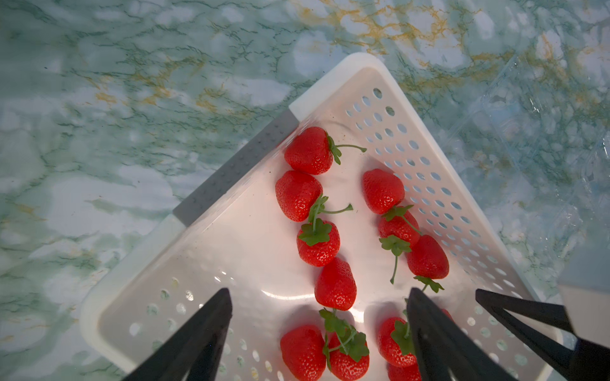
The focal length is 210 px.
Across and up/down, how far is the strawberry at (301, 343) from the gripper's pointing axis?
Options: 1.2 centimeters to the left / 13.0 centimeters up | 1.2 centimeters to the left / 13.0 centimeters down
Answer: 1.2 centimeters to the left / 13.0 centimeters down
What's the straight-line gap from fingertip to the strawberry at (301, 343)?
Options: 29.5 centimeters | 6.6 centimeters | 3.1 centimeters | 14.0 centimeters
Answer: 14.0 centimeters
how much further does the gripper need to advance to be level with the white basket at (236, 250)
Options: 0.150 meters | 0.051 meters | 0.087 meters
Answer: 0.087 meters
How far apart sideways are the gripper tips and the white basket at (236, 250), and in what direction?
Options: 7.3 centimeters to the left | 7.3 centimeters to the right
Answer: 7.3 centimeters to the left
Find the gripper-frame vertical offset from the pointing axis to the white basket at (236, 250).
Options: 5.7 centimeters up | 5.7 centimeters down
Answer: 5.7 centimeters down
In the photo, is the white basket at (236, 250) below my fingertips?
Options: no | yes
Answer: no
